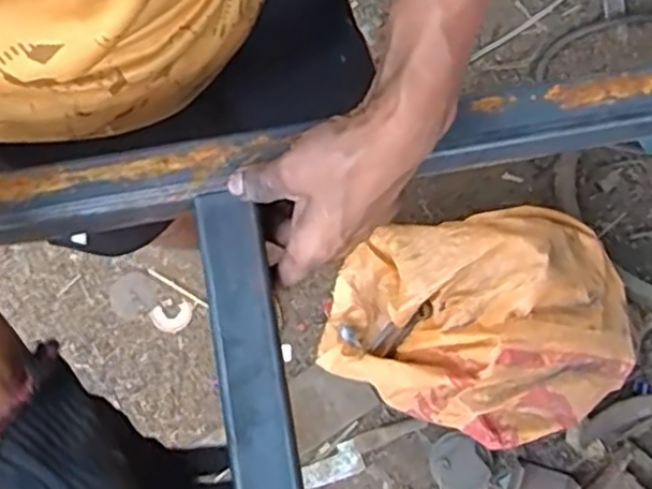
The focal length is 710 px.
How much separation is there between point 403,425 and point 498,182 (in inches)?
19.26

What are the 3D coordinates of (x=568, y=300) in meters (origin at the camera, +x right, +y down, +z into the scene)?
(0.362, 0.084, 1.045)

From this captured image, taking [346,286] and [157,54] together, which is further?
[346,286]

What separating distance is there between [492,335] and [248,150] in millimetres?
657

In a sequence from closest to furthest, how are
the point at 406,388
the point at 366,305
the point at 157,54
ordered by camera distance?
1. the point at 157,54
2. the point at 406,388
3. the point at 366,305

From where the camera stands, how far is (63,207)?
0.45m

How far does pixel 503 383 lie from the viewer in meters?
1.06

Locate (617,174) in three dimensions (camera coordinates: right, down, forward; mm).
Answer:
(551, -133, 1323)

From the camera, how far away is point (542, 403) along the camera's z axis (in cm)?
108.4

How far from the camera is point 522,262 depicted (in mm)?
1039

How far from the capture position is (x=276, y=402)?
0.42 meters

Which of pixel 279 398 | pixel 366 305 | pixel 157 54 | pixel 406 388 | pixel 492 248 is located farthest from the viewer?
pixel 366 305

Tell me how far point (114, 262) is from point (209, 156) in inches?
37.48

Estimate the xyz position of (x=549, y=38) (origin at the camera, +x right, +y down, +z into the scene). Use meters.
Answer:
(0.460, -0.425, 1.443)

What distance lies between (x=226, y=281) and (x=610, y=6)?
126.3 cm

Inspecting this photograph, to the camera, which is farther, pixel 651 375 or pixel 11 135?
pixel 651 375

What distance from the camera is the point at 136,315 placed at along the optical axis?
1321mm

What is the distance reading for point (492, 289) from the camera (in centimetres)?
105.4

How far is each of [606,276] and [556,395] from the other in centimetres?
20.4

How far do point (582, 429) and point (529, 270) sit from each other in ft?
1.19

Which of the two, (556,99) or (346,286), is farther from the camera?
(346,286)

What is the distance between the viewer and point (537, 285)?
3.372 feet

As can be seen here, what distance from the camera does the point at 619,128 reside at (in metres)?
0.46
